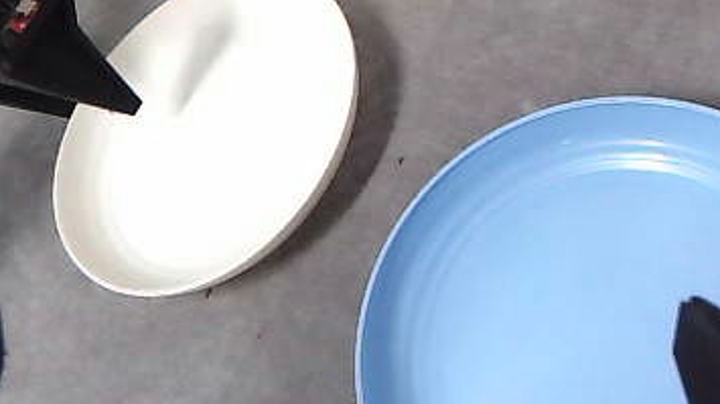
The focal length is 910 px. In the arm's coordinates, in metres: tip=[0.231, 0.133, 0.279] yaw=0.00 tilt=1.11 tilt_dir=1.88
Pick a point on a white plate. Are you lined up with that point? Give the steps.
White plate: pixel (209, 132)
Spot straight below the gripper: below the image
Gap right in the image ≈ -0.223 m
Gap up in the image ≈ 0.253 m
Image right, in the arm's axes = (cos(yaw), sin(yaw)) = (cos(0.00), sin(0.00)) = (1.000, 0.000)
Image up, in the arm's axes = (-sin(yaw), cos(yaw)) = (0.000, 1.000)
Move = gap right × image right + gap up × image up = -0.223 × (1.000, 0.000) + 0.253 × (0.000, 1.000) = (-0.223, 0.253) m
New position = tip + move = (0.231, 0.133) + (-0.223, 0.253) = (0.008, 0.386) m
Distance to move = √((-0.223)² + 0.253²) = 0.337 m
Lined up (within 0.02 m)? 0.337 ≥ 0.02, so no
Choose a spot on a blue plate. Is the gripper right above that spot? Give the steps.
Blue plate: pixel (627, 335)
Spot straight below the gripper: below the image
Gap right in the image ≈ -0.017 m
Gap up in the image ≈ 0.094 m
Image right, in the arm's axes = (cos(yaw), sin(yaw)) = (cos(0.00), sin(0.00)) = (1.000, 0.000)
Image up, in the arm's axes = (-sin(yaw), cos(yaw)) = (0.000, 1.000)
Move = gap right × image right + gap up × image up = -0.017 × (1.000, 0.000) + 0.094 × (0.000, 1.000) = (-0.017, 0.094) m
New position = tip + move = (0.231, 0.133) + (-0.017, 0.094) = (0.214, 0.227) m
Distance to move = √((-0.017)² + 0.094²) = 0.096 m
Lined up (within 0.02 m)? 0.096 ≥ 0.02, so no
